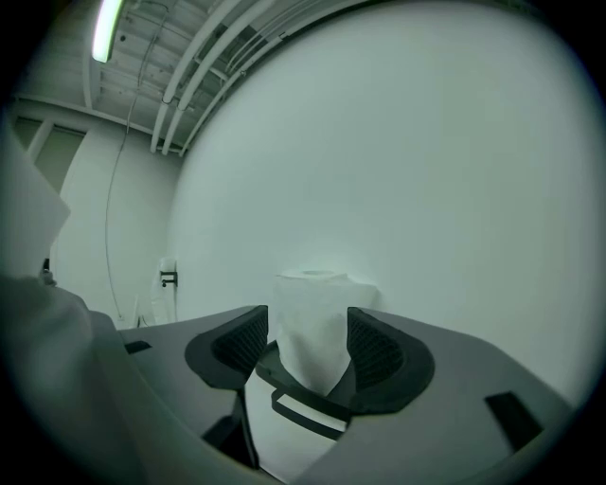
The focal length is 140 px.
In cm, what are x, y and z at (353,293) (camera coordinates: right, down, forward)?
(5.2, 5.6, 14.0)

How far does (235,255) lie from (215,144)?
27.78 inches

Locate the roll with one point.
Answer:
(312, 323)

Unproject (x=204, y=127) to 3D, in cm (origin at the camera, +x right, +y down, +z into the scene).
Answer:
(-113.0, -126.6, 116.7)

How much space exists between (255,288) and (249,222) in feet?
0.463

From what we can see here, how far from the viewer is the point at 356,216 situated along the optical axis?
0.177 meters

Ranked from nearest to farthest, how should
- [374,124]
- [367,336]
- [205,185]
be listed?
[367,336] → [374,124] → [205,185]

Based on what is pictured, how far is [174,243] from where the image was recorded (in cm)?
90.2

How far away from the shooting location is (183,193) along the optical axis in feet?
3.123

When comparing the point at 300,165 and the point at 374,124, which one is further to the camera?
the point at 300,165

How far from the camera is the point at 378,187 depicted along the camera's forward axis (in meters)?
0.165

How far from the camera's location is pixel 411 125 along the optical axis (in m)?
0.142

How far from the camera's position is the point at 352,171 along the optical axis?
0.612ft

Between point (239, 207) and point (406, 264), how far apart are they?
35.8cm

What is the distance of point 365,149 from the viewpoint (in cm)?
17.9

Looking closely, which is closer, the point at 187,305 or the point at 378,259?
the point at 378,259

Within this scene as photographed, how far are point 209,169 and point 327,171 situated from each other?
0.644 meters

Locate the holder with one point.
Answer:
[295, 382]

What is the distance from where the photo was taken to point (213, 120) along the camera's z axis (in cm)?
90.4
